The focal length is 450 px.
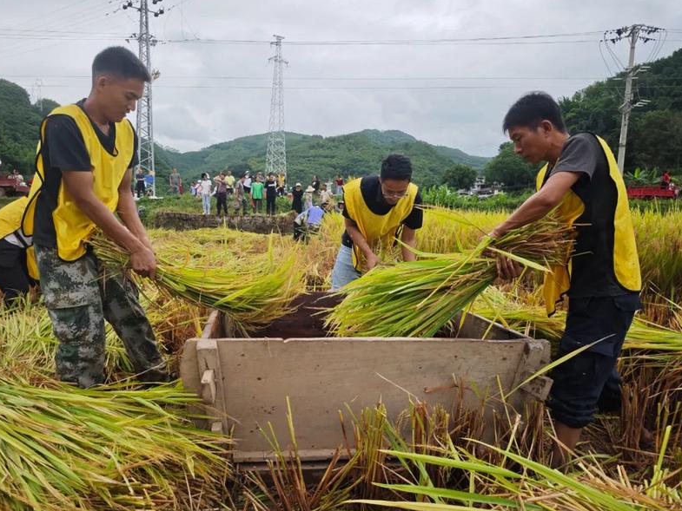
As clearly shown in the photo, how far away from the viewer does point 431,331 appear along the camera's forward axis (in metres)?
1.83

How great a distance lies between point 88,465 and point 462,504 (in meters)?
1.18

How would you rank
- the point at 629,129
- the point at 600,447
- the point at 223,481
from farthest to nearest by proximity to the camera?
the point at 629,129 → the point at 600,447 → the point at 223,481

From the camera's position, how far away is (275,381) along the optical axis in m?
1.62

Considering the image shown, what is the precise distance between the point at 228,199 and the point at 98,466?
1840 cm

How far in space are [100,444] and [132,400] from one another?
0.77 feet

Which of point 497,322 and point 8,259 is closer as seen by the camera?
point 497,322

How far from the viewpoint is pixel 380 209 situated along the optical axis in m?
2.94

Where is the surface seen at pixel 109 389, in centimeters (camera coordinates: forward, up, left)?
(199, -60, 103)

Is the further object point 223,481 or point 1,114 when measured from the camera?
point 1,114

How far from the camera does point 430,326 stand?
1.85 meters

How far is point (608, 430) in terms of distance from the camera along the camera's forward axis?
7.15ft

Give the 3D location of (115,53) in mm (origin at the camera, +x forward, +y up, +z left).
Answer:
(1828, 823, 919)

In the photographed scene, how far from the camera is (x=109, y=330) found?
2705mm

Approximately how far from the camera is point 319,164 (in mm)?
54986

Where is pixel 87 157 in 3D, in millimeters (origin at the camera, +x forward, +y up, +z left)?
(1767, 386, 999)

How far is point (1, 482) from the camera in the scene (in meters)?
1.15

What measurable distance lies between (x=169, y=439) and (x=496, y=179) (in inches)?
1853

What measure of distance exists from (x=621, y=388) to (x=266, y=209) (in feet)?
49.2

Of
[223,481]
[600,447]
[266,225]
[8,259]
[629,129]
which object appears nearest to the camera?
[223,481]

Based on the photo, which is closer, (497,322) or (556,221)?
(556,221)

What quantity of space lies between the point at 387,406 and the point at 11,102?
5495 centimetres

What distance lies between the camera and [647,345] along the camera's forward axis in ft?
7.24
